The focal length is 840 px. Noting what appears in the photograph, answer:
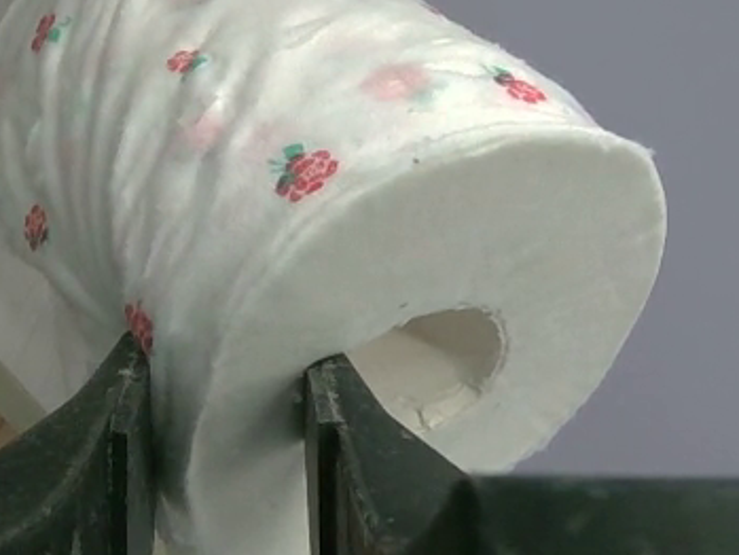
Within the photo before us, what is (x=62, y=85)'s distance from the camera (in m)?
0.15

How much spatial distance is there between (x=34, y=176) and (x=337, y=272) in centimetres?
7.1

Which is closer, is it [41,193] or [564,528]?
[564,528]

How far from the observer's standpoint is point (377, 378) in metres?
0.16

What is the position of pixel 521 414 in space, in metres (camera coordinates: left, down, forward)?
(-0.032, 0.029, 0.185)

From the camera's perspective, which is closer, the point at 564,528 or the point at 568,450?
the point at 564,528

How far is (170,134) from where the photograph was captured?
0.13 m

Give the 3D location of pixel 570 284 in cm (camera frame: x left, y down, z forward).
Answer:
(-3.6, 0.1, 15.7)

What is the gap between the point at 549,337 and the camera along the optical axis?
0.551 feet

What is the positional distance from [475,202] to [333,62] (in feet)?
0.10

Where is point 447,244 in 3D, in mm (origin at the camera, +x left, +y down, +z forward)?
(-12, -5, 130)

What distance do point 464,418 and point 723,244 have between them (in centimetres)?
44.7

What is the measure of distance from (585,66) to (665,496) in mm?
489

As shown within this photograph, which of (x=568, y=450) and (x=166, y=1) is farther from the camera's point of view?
(x=568, y=450)

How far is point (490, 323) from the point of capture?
15.5 cm

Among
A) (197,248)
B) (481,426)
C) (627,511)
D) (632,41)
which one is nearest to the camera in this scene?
(627,511)

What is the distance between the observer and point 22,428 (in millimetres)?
243

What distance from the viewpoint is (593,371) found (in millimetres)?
188

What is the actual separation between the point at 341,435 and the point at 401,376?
0.07 meters

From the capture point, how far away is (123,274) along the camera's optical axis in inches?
5.20

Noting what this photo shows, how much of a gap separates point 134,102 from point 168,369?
0.05 metres

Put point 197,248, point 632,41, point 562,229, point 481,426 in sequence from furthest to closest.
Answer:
point 632,41
point 481,426
point 562,229
point 197,248

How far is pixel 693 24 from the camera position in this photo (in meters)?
0.48
